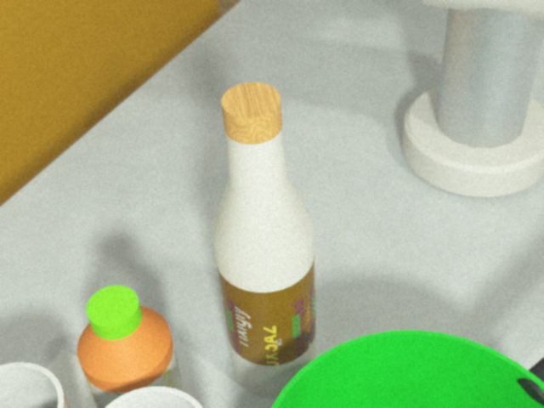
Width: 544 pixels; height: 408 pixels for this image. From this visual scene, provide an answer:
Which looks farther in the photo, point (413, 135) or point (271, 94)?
point (413, 135)

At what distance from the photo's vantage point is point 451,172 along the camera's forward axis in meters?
0.640

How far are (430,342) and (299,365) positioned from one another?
0.331 feet

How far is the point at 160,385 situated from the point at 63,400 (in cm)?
5.8

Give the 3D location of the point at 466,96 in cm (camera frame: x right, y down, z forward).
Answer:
(15.8, -8.7, 61.8)

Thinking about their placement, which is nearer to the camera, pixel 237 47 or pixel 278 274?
pixel 278 274

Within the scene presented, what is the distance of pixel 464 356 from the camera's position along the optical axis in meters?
0.440

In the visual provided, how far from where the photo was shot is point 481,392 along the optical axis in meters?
0.453

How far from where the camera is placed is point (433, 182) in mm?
661

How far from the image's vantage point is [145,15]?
1023mm

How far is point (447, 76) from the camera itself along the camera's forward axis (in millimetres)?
625

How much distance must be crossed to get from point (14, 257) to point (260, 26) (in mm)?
399

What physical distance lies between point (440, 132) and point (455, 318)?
17.9 centimetres

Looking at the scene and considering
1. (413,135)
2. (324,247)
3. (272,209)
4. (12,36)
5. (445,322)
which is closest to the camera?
(272,209)

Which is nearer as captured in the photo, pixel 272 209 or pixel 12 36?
pixel 272 209

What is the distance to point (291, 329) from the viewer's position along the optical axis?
47.4 centimetres

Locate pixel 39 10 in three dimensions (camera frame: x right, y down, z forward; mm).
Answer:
(-261, -217, 855)

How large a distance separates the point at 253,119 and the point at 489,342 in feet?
0.909

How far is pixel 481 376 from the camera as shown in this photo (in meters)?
0.444

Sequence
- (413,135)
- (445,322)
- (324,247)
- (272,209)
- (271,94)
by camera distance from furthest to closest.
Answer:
(413,135), (324,247), (445,322), (272,209), (271,94)

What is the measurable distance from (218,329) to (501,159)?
274 millimetres

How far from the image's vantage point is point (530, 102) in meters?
0.688

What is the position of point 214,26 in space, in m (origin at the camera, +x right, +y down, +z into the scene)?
(-0.066, -0.204, 0.878)
